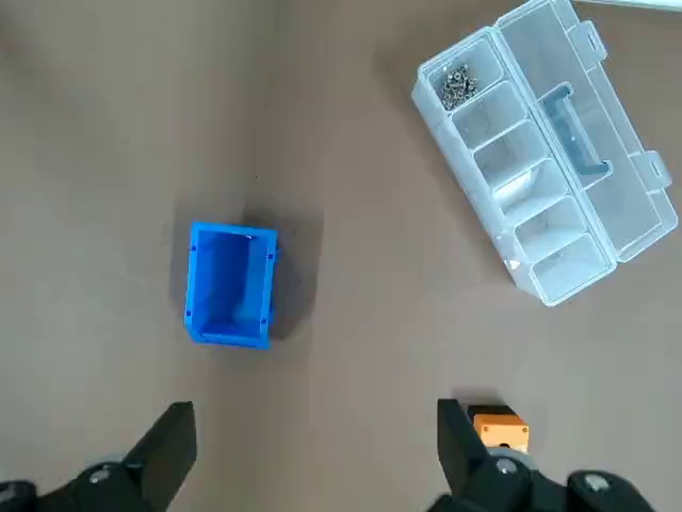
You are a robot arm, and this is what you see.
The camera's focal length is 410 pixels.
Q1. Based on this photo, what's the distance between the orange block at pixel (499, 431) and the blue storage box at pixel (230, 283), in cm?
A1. approx. 46 cm

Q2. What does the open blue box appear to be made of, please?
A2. Rigid plastic

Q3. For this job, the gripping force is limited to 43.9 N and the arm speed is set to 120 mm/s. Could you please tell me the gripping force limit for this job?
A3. 43.9 N

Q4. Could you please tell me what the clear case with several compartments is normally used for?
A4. It is normally used for sorting and storing small parts.

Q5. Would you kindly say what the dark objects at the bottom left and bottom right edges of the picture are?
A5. They look like the black fingers of the gripper.

